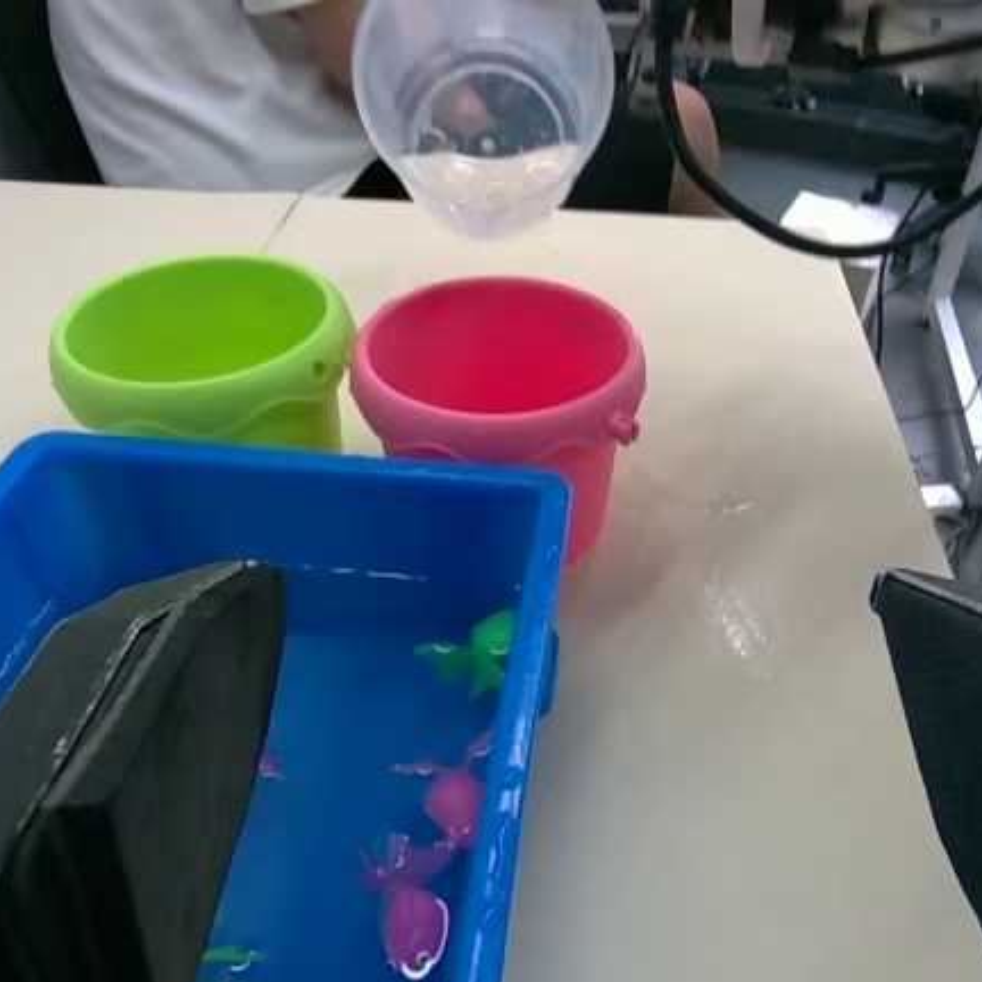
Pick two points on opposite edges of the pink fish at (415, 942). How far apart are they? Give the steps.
Physical span ≈ 2.5 cm
Endpoints: (415, 887), (415, 978)
Span in the image = 978 - 887 = 91 px
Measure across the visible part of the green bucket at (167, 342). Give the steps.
Physical span ≈ 11.8 cm
Endpoints: (56, 334), (346, 357)
Span in the image = √((346 - 56)² + (357 - 334)²) = 291 px
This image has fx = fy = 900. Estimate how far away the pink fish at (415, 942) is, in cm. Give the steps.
Distance = focal length · physical span / span in the image = 900 · 2.5 / 91 = 24.7 cm
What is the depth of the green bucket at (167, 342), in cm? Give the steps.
Distance = focal length · physical span / span in the image = 900 · 11.8 / 291 = 36.5 cm
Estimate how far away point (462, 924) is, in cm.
19.6
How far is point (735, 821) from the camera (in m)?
0.307
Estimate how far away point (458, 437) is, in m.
0.323
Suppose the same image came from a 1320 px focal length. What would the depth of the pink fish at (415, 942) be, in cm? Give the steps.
Distance = focal length · physical span / span in the image = 1320 · 2.5 / 91 = 36.3 cm
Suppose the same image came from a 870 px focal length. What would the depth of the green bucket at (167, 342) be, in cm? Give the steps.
Distance = focal length · physical span / span in the image = 870 · 11.8 / 291 = 35.3 cm
